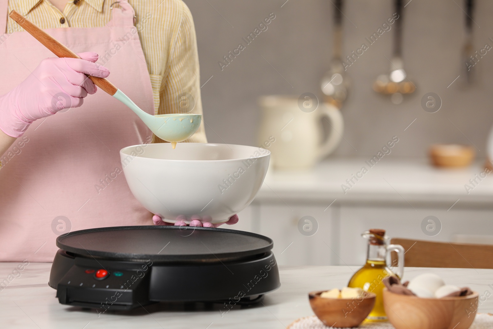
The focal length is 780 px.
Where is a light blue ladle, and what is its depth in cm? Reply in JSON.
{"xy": [155, 123], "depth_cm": 124.6}
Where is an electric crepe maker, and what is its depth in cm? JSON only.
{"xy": [159, 267], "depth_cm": 99.4}
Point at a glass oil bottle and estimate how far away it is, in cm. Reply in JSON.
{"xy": [377, 270], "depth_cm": 100.8}
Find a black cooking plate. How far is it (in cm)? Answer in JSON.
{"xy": [165, 244], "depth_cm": 106.8}
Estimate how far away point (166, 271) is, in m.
0.994
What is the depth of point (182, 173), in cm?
111.0
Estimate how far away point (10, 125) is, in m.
1.285
